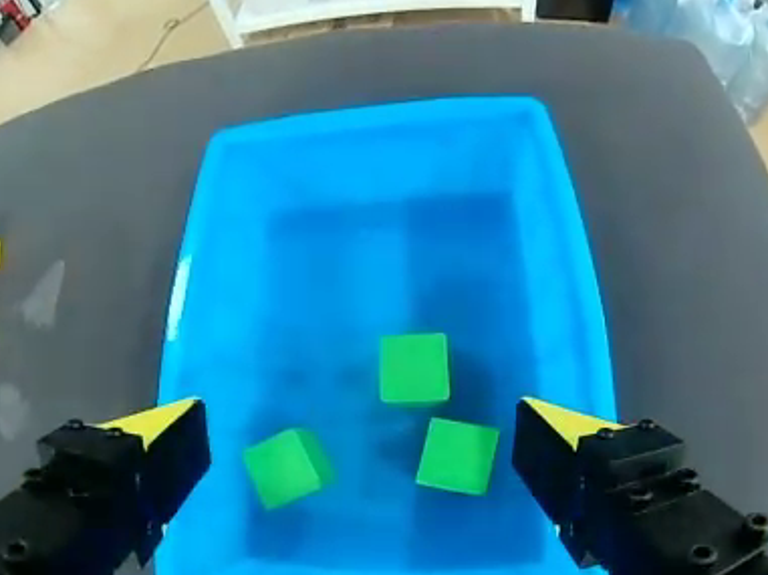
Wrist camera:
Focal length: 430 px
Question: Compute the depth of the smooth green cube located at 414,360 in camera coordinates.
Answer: 7.0 inches.

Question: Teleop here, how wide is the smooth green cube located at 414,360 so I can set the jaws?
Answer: 1.1 inches.

